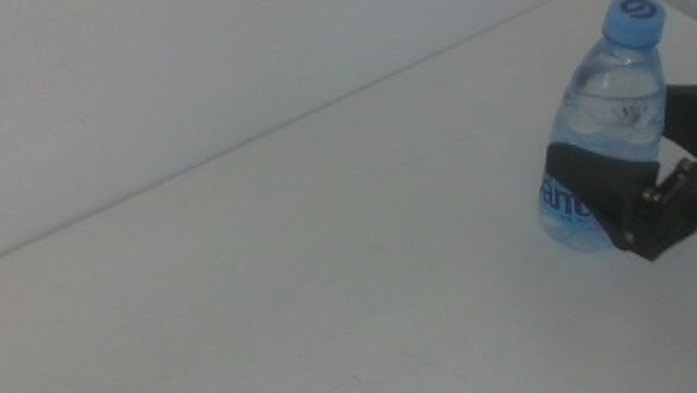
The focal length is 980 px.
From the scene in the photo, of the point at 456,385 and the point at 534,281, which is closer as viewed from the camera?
the point at 456,385

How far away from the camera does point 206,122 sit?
702mm

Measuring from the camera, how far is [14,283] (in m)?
0.645

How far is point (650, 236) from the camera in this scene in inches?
21.91

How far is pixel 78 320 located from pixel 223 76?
19.4 cm

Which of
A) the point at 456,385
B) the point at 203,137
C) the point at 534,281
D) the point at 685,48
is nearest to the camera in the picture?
the point at 456,385

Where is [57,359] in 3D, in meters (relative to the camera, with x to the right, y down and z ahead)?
(-0.177, 0.099, 0.598)

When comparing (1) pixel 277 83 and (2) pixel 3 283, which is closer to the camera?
(2) pixel 3 283

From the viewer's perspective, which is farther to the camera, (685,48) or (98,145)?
(685,48)

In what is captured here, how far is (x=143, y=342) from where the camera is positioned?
609 millimetres

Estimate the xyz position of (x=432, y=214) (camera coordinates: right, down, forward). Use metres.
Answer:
(0.059, 0.013, 0.679)

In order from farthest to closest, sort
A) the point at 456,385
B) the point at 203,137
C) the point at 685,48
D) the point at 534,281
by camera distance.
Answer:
the point at 685,48
the point at 203,137
the point at 534,281
the point at 456,385

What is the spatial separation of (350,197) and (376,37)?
139 mm

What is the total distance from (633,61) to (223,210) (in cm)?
30.2

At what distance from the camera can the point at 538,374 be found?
22.47 inches

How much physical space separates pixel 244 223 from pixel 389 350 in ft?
0.498

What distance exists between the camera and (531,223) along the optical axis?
666mm

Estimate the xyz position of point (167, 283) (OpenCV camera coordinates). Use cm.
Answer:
(-11.9, 5.8, 64.5)

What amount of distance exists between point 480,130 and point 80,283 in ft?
1.018

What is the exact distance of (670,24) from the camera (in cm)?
83.1

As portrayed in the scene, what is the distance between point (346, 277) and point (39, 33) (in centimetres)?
23.8

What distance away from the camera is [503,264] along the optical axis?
64.0 cm

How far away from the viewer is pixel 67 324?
0.619 meters
